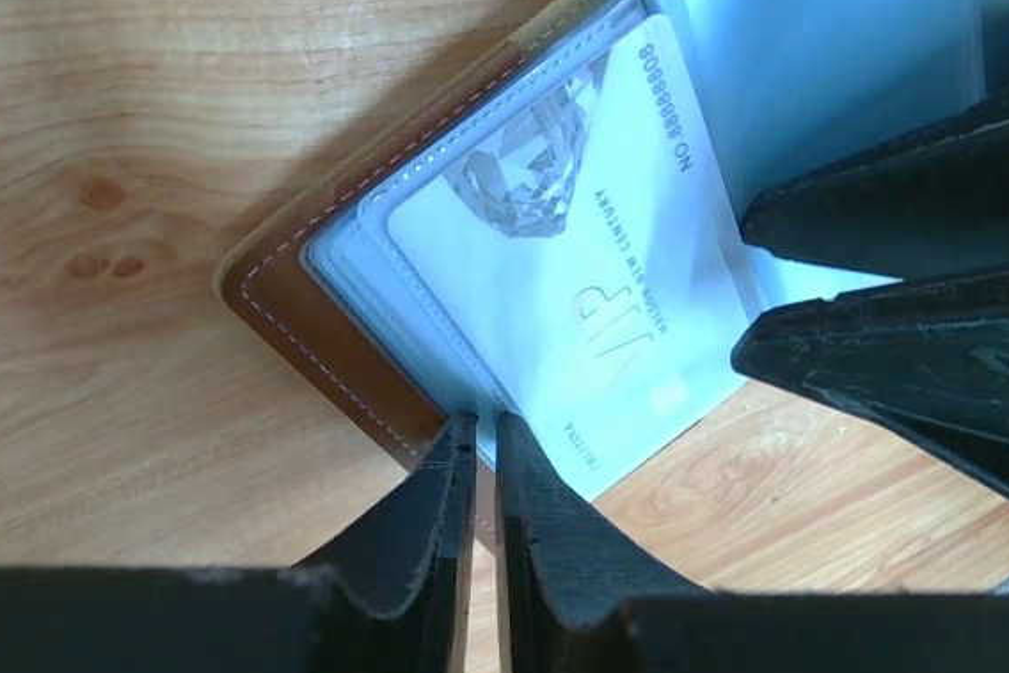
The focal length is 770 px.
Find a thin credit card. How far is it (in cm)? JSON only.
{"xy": [567, 233], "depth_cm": 13.0}
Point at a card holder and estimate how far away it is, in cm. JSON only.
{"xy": [327, 340], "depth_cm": 12.8}
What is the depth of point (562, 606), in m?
0.062
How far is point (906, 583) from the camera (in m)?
0.306
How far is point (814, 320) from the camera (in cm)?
12.5
